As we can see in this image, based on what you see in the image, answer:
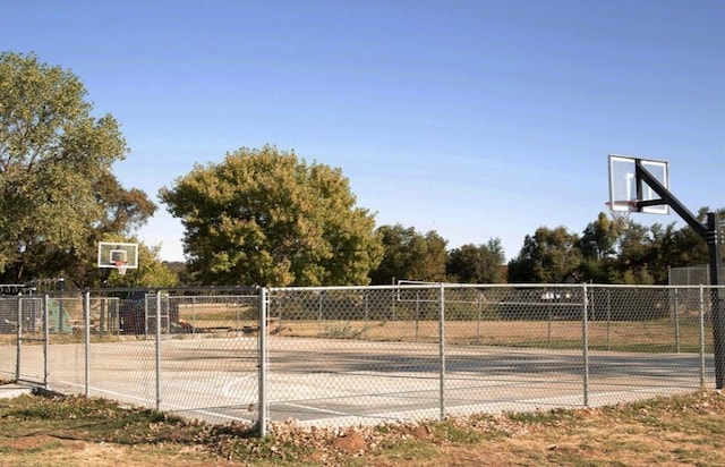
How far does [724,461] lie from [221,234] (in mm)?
35575

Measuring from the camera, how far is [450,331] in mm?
33906

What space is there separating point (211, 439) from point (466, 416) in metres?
3.44

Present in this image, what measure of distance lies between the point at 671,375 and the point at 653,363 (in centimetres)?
337

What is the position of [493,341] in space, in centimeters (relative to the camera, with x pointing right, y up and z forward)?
(477, -395, 2802)

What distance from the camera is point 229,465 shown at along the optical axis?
7.97 m

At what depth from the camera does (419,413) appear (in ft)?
33.9

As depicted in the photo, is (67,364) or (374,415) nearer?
(374,415)

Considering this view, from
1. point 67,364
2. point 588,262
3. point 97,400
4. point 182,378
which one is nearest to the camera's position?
point 97,400

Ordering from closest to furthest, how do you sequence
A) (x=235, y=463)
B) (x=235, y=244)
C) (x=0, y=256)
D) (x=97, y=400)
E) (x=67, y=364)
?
(x=235, y=463) → (x=97, y=400) → (x=67, y=364) → (x=0, y=256) → (x=235, y=244)

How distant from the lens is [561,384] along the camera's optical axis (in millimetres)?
14430

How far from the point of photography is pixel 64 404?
40.2 ft

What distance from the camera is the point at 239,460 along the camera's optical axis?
320 inches

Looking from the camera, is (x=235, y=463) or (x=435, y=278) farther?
(x=435, y=278)

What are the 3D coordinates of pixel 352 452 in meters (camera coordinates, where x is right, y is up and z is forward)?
(-0.11, -2.41, 8.44)

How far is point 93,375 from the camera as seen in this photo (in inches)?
659

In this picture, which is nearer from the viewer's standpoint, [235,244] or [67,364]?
[67,364]

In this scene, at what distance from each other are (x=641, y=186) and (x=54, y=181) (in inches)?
609

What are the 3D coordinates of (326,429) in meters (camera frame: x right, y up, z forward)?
(-0.43, -2.33, 9.17)

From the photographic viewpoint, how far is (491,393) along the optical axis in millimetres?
13070

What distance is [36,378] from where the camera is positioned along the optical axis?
51.5ft

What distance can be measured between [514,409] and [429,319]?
24245 millimetres

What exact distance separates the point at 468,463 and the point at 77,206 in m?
17.8
